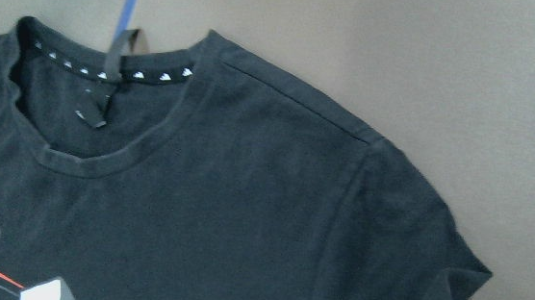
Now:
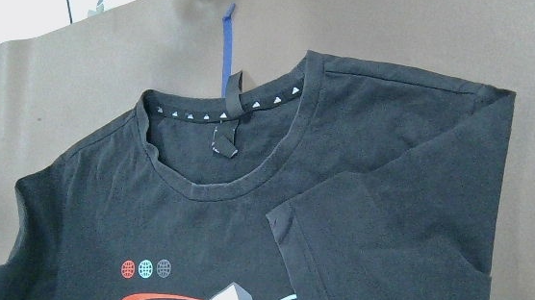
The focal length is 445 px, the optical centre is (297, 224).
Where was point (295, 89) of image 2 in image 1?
[187, 71]
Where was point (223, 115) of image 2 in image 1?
[102, 75]
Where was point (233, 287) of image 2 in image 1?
[58, 282]
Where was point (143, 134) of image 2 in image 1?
[8, 68]
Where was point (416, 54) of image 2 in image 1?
[328, 74]
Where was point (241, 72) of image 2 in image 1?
[136, 30]
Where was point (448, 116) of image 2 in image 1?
[338, 161]
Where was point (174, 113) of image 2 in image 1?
[52, 54]
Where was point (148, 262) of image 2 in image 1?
out of view
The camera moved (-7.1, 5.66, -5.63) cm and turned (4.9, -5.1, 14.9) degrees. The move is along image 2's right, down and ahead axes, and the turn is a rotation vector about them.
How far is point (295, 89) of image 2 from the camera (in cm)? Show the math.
Same point in image 1: (187, 71)
Lens distortion: small
Without the rotation = (187, 71) rotated by (-4.9, 5.1, -14.9) degrees = (201, 141)
Shift in x = 201 - 295 = -94 px
Pixels from centre = 201 - 297 = -96 px
Depth = (focal length * move right - pixels from centre * move ahead) / shift = (445 * (-7.1) - (-96) * (-5.63)) / (-94) = (-3159.5 - 540.48) / (-94) = -3699.98 / (-94) = 39.4 cm
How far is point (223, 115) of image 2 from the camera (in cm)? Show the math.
Same point in image 1: (102, 75)
Lens distortion: small
Without the rotation = (102, 75) rotated by (-4.9, 5.1, -14.9) degrees = (126, 167)
Shift in x = 126 - 223 = -97 px
Pixels from centre = 126 - 297 = -171 px
Depth = (focal length * move right - pixels from centre * move ahead) / shift = (445 * (-7.1) - (-171) * (-5.63)) / (-97) = (-3159.5 - 962.73) / (-97) = -4122.23 / (-97) = 42.5 cm
